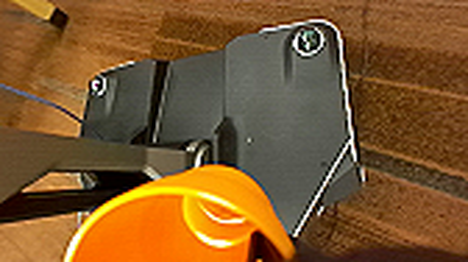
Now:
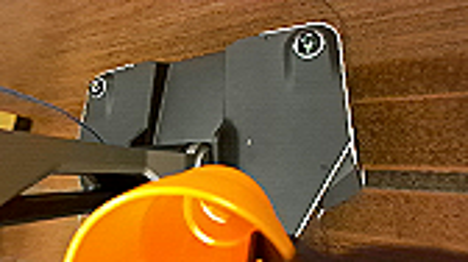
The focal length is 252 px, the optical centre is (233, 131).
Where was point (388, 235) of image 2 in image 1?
[370, 214]
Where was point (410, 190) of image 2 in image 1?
[411, 183]
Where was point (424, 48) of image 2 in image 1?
out of view
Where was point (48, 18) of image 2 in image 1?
out of view
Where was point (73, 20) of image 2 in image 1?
out of view
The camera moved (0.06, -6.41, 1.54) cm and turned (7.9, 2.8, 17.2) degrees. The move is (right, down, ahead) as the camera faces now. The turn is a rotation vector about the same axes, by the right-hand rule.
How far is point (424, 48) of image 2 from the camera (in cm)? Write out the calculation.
Match in image 1: out of view, so can't triangulate
Estimated depth: about 64.6 cm
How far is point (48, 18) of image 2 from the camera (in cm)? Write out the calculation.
Match in image 1: out of view, so can't triangulate
Estimated depth: about 131.3 cm
